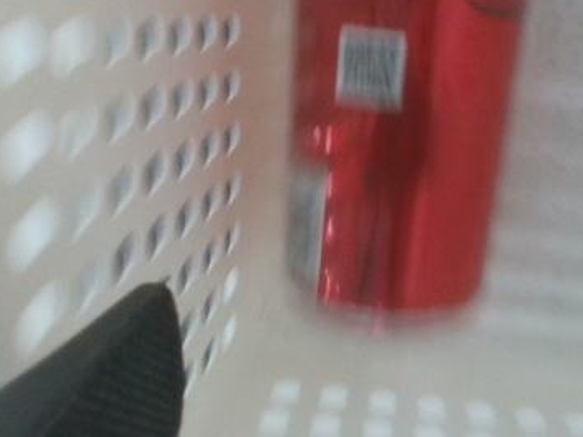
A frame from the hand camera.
> Cutting the print down the middle and keeping only the left piece, would you still have most of the red can @ (x=406, y=77)?
No.
> Which side of the frame should the arm head for if it wants to avoid the red can @ (x=406, y=77): right or left?
Left.
> In an unaltered print of this photo, which half, left or right, should you tell a friend to check for the part of the basket @ (x=103, y=94)?
Left.
